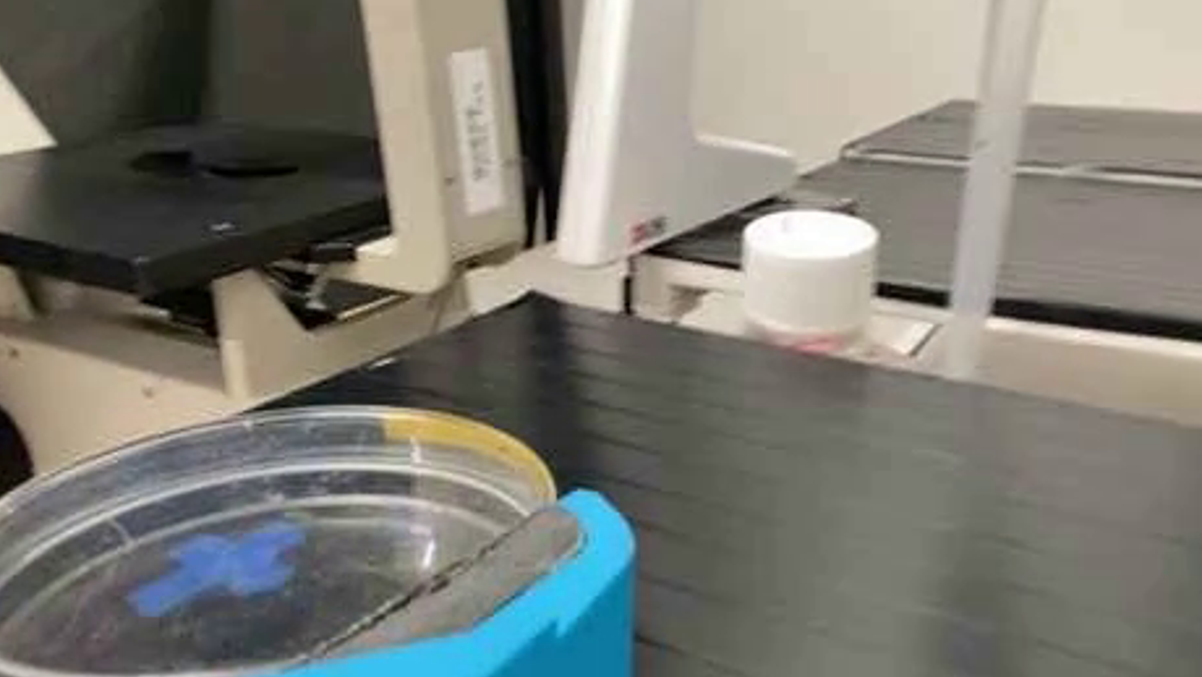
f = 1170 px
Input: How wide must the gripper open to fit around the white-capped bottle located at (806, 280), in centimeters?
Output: 4 centimeters
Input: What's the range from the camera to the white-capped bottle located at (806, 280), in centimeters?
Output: 36 centimeters
